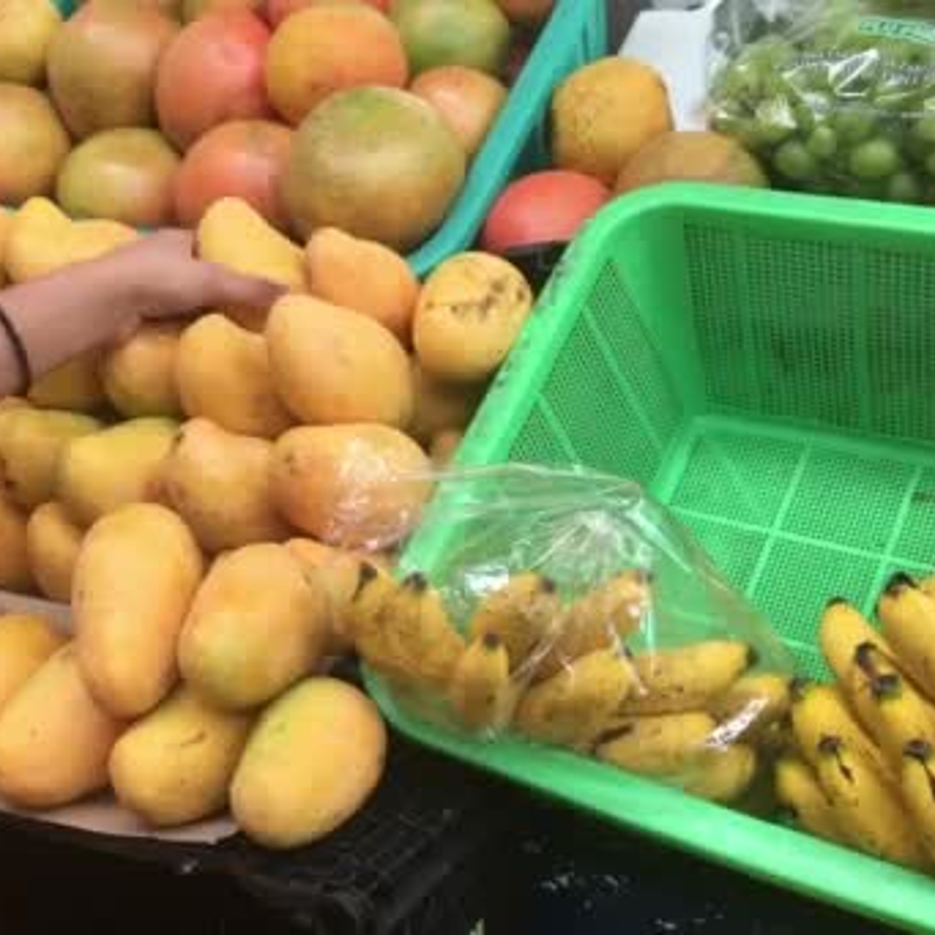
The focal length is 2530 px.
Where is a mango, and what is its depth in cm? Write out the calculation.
Pixel: (132, 605)
Edges: (118, 714), (146, 504)
Span in the image = sqrt((146 - 118)^2 + (714 - 504)^2) = 212 px
Real span: about 11.5 cm
Depth = focal length * real span / span in the image = 2530 * 11.5 / 212 = 137.2 cm
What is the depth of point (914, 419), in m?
1.59
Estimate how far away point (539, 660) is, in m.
1.28
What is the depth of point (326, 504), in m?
1.41
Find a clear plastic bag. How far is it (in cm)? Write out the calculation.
Pixel: (572, 630)
Edges: (364, 570), (780, 712)
Span in the image = sqrt((780 - 364)^2 + (712 - 570)^2) = 440 px
Real span: about 22.6 cm
Depth = focal length * real span / span in the image = 2530 * 22.6 / 440 = 129.9 cm
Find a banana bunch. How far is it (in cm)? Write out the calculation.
Pixel: (572, 676)
Edges: (343, 611), (775, 731)
Span in the image = sqrt((775 - 343)^2 + (731 - 611)^2) = 448 px
Real span: about 22.9 cm
Depth = focal length * real span / span in the image = 2530 * 22.9 / 448 = 129.3 cm
